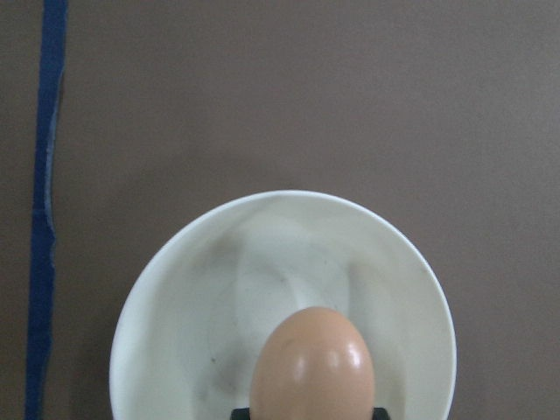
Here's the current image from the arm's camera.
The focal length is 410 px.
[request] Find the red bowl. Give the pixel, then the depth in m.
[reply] The camera can't see the red bowl from here.
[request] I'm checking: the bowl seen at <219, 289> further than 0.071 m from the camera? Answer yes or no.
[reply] yes
